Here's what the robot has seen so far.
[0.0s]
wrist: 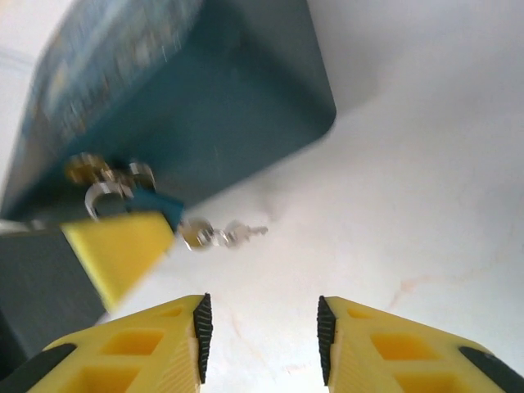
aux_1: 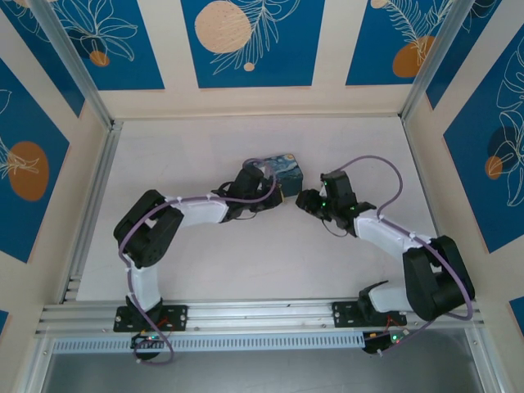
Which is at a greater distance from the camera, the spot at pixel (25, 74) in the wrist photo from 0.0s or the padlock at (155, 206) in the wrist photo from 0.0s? the spot at pixel (25, 74) in the wrist photo from 0.0s
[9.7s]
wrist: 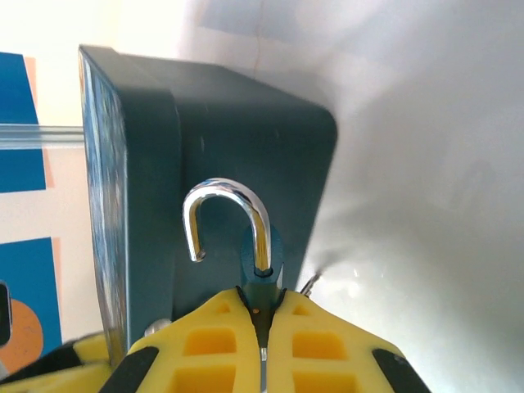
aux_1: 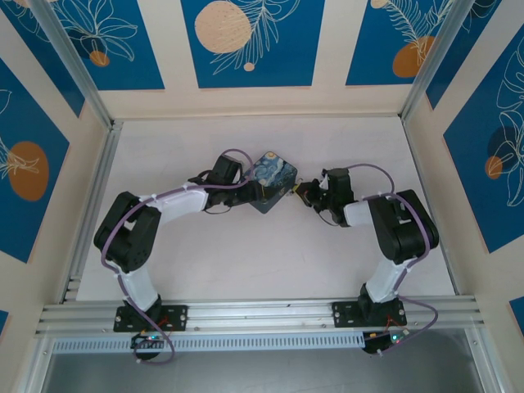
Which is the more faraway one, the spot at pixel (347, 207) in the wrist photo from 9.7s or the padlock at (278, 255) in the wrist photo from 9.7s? the spot at pixel (347, 207) in the wrist photo from 9.7s
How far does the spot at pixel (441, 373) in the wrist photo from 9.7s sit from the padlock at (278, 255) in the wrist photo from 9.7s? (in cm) about 6 centimetres
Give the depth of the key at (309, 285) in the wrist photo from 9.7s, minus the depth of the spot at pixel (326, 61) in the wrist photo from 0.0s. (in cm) -3 centimetres
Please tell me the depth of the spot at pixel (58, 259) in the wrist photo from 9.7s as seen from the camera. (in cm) about 69 centimetres
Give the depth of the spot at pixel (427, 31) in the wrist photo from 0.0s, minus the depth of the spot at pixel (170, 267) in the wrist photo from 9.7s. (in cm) 4 centimetres
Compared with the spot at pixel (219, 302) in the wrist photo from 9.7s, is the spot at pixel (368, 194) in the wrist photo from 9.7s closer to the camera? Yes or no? no
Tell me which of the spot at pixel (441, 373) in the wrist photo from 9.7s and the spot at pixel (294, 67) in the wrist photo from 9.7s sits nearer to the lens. the spot at pixel (441, 373) in the wrist photo from 9.7s
